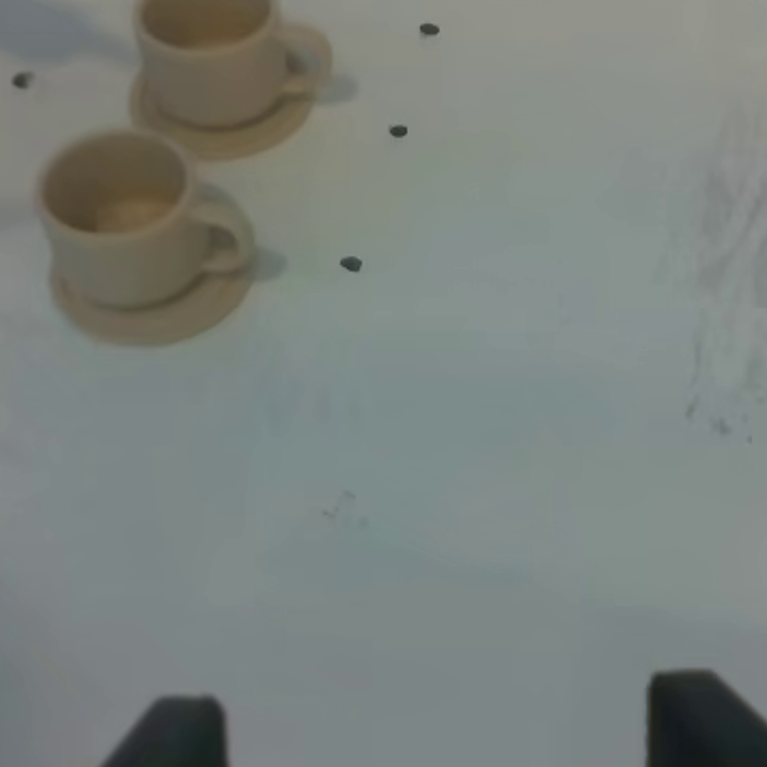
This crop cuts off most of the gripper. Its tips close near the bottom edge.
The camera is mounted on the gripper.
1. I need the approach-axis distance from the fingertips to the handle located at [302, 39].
44.0 cm.
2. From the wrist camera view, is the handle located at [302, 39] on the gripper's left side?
Yes.
